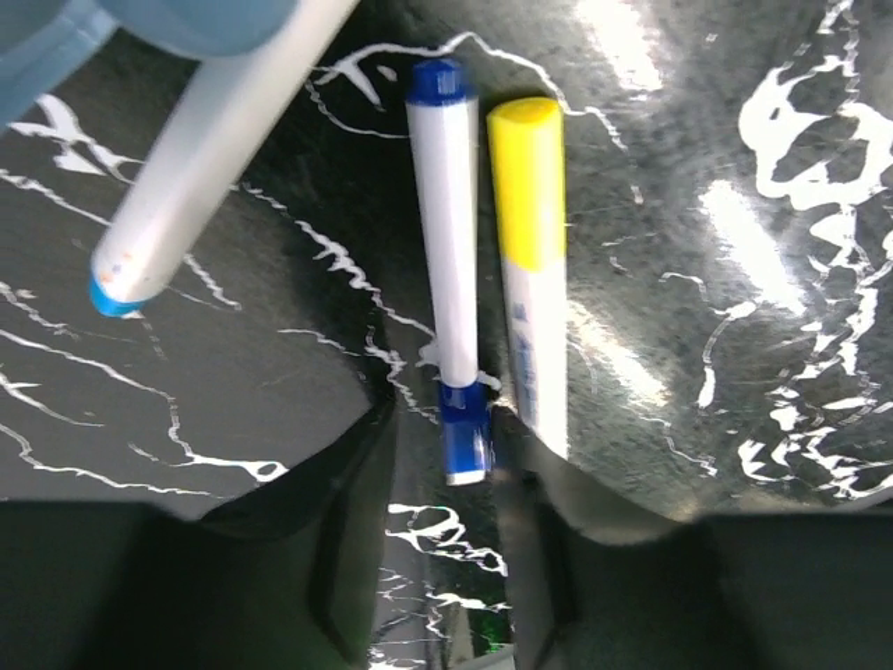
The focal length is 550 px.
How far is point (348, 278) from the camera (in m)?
0.118
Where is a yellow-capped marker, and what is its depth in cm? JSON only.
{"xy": [525, 126], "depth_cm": 9.2}
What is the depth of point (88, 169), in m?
0.096
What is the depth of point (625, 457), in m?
0.181
